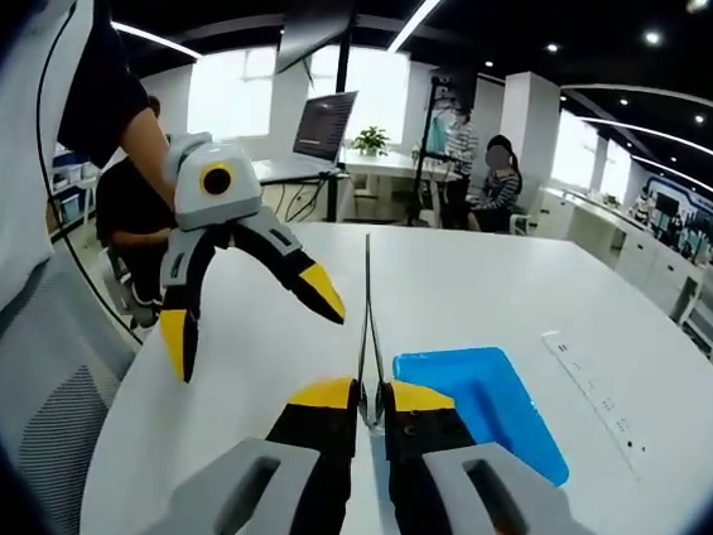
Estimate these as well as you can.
Who is nearer to the camera, the spot at pixel (271, 163) or the spot at pixel (569, 218)?
=> spot at pixel (271, 163)
Find how much deeper the spot at pixel (404, 189) is than the spot at pixel (472, 356) in this image. Measure in centimeters. Roughly is fine.
=> 238
What's the 3D distance the spot at pixel (512, 449) to the container at pixel (485, 414)? Measure in centimeters. Roughly is fine.
=> 5
In terms of distance from the camera, does the container at pixel (485, 414) exceed the spot at pixel (374, 220)?
=> Nope.
Does the spot at pixel (512, 449) or the spot at pixel (404, 260) sit farther from the camera?
=> spot at pixel (404, 260)
Based on this photo, what's the distance between the spot at pixel (404, 260) and the spot at pixel (569, 218)? Measure in centimeters. Roughly is fine.
=> 268
